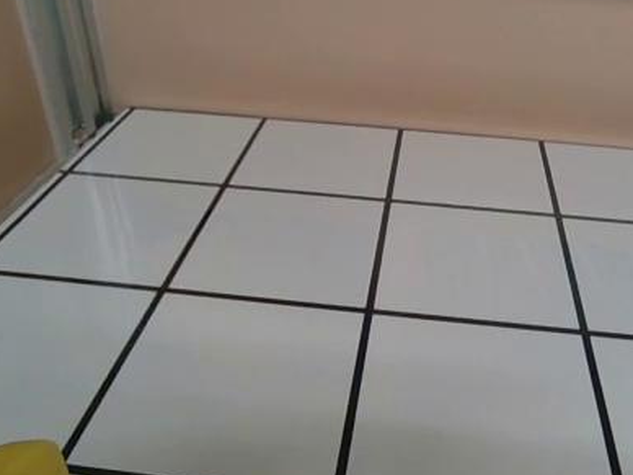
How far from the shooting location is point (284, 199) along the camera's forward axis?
15.17 inches

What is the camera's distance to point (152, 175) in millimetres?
411

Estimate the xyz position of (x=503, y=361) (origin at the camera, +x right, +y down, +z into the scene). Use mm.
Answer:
(81, 54, 273)

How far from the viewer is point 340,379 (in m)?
0.27

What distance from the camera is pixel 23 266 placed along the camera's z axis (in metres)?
0.34

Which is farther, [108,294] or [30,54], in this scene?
[30,54]

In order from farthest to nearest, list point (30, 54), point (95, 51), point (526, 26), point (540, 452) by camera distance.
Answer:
point (95, 51) > point (30, 54) > point (526, 26) > point (540, 452)

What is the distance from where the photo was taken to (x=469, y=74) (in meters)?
0.47

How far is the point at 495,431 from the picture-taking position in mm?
242

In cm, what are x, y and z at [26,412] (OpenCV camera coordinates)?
(-11.1, 6.7, 25.8)

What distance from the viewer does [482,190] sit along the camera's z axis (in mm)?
392

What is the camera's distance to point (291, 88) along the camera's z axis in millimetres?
502

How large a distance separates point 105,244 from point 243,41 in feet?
0.70

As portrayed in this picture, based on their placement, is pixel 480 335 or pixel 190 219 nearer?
pixel 480 335

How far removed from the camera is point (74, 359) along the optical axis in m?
0.28

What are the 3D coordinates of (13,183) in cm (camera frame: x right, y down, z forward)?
(-20.4, -3.7, 45.7)

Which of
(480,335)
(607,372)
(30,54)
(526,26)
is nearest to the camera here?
(607,372)

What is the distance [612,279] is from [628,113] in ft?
0.64

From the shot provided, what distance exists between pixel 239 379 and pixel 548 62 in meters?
0.33

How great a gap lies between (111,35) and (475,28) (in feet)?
0.90

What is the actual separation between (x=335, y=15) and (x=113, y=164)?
18.6 cm

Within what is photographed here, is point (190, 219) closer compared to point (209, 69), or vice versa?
point (190, 219)

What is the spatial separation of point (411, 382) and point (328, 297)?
0.07 meters
